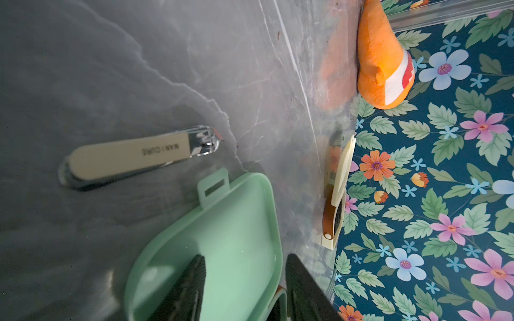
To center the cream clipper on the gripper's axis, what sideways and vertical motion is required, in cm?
4 cm left and 6 cm up
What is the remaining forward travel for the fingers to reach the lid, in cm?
About 2 cm
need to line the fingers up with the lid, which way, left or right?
Left
